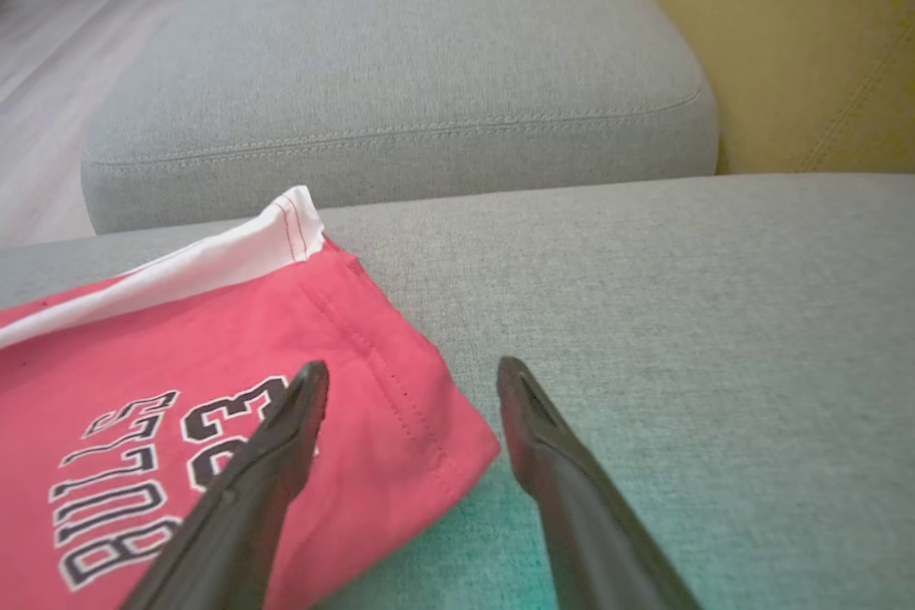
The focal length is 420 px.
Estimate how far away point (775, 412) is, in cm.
12.2
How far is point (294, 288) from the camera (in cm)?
15.7
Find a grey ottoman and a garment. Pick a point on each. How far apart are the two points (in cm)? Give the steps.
Grey ottoman: at (377, 100), depth ~ 31.0 cm
Garment: at (61, 413), depth ~ 13.2 cm
Difference across the image ~ 22.2 cm
Depth difference = 31.0 - 13.2 = 17.8 cm
Total distance = sqrt(difference across the image**2 + depth difference**2) = sqrt(22.2**2 + 17.8**2) = 28.5 cm
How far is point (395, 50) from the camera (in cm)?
32.4
